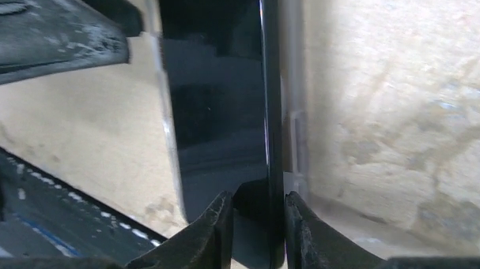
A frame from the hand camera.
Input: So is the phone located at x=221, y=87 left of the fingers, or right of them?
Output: left
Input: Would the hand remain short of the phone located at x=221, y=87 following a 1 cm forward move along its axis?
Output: yes
